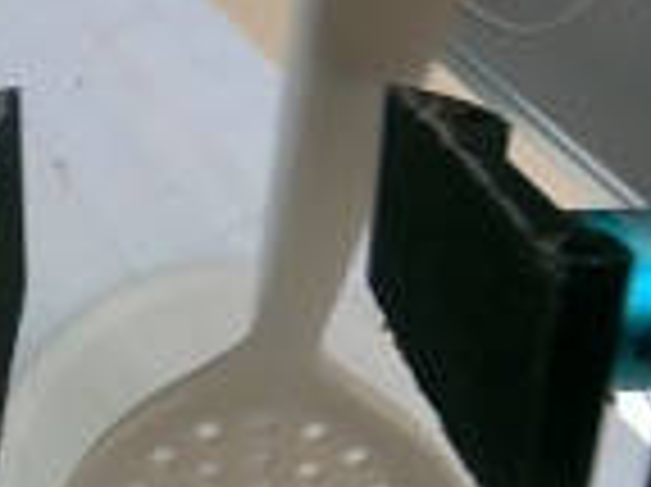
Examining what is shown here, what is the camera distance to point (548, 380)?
0.083 m

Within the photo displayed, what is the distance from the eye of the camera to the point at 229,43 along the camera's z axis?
1.737 ft

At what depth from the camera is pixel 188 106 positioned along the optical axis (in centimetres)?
50.1

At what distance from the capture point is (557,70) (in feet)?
4.837

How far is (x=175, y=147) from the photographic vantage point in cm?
48.5
